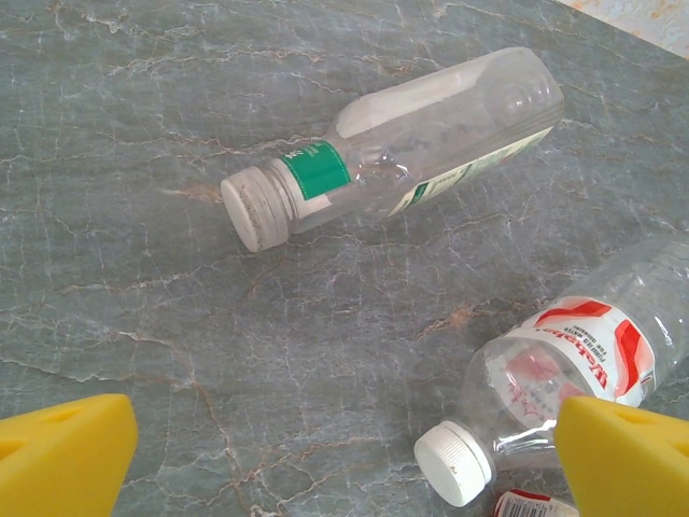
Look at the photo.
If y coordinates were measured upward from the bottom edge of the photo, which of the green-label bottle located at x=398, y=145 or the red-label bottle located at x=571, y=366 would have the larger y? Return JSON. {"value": "the green-label bottle"}
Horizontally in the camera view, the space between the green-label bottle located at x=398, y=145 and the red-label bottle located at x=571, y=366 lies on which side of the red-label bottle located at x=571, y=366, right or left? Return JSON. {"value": "left"}
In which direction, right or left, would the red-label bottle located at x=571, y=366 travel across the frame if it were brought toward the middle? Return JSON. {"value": "left"}
